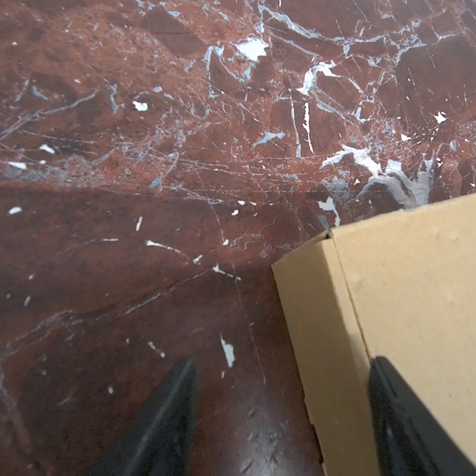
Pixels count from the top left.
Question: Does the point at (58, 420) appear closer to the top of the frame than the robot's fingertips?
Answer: No.

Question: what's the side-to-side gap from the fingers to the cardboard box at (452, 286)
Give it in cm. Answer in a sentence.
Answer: The off-center distance of the cardboard box at (452, 286) from the gripper centerline is 6.7 centimeters right.

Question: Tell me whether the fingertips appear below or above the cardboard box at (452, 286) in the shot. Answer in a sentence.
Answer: In the shot, the fingertips are below the cardboard box at (452, 286).

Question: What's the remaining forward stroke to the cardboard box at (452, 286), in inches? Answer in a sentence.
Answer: For the fingertips to be even with the cardboard box at (452, 286), the arm must advance 1.3 inches.

